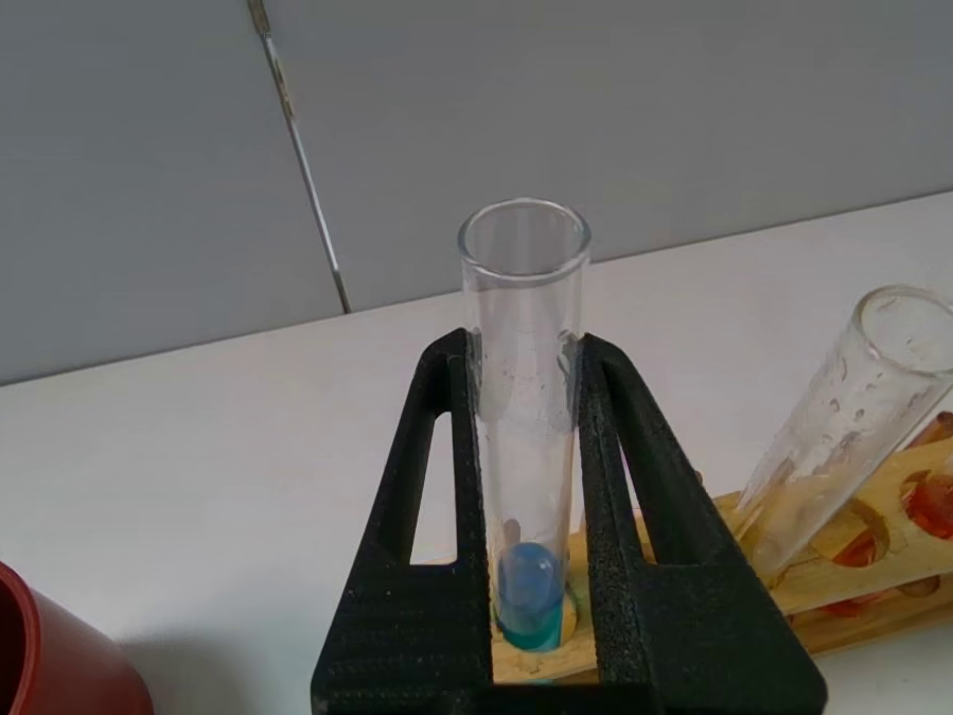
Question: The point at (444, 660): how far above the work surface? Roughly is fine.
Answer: roughly 20 centimetres

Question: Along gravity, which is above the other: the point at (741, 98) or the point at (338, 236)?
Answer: the point at (741, 98)

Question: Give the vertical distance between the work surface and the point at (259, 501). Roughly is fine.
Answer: roughly 0 centimetres

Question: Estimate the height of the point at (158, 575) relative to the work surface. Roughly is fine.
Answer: roughly 0 centimetres

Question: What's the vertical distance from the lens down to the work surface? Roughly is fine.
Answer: roughly 28 centimetres

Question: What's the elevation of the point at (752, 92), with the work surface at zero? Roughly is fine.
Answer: roughly 9 centimetres

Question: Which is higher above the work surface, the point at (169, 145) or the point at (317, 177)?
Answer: the point at (169, 145)

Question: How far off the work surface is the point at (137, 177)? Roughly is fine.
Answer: roughly 11 centimetres

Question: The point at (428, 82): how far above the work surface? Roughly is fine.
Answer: roughly 13 centimetres

